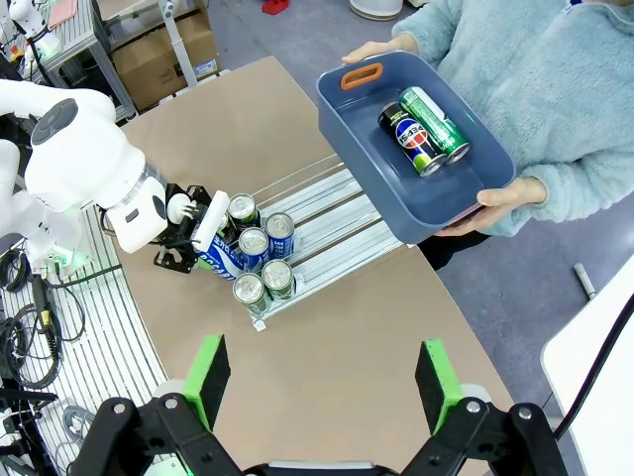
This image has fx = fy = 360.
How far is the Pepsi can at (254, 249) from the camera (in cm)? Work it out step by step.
Actual size ≈ 4.4 cm
Edge pixels: (242, 250), (268, 248)
Apparent size = √((268 − 242)² + (250 − 248)²) = 26 px
Depth = focal length × actual size / apparent size = 360 × 4.4 / 26 = 60.9 cm
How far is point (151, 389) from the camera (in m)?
0.773
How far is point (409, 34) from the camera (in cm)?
59.4
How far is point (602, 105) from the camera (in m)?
0.373
